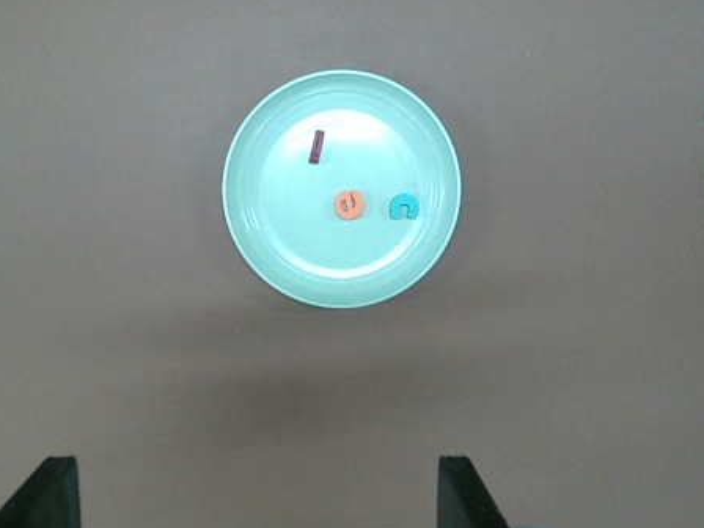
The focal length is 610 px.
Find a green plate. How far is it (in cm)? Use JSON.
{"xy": [340, 266], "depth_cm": 53.0}
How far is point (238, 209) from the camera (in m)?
0.512
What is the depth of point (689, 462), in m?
0.552
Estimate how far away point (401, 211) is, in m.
0.523
